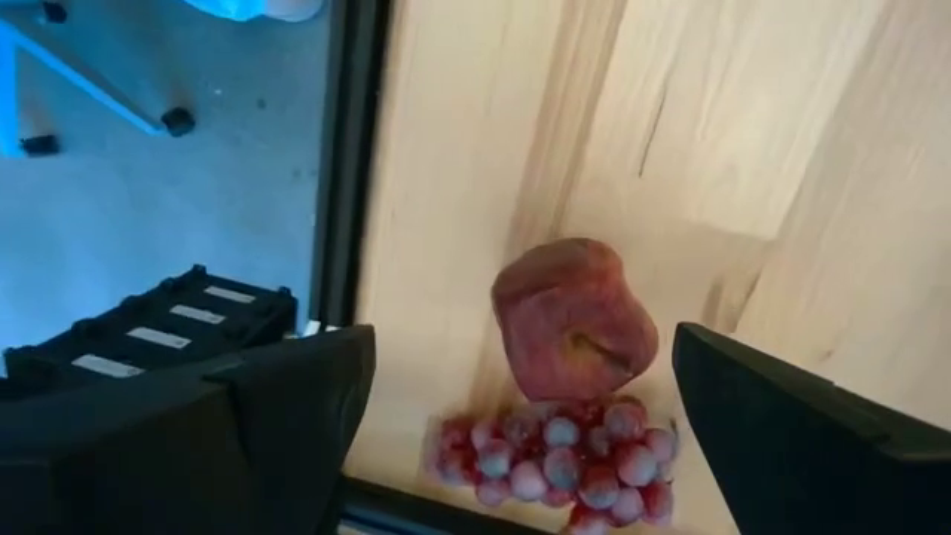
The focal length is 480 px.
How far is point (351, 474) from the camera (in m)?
0.31
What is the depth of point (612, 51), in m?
0.20
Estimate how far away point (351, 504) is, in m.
0.30
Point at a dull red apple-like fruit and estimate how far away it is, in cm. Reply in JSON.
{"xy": [572, 323], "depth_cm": 17.2}
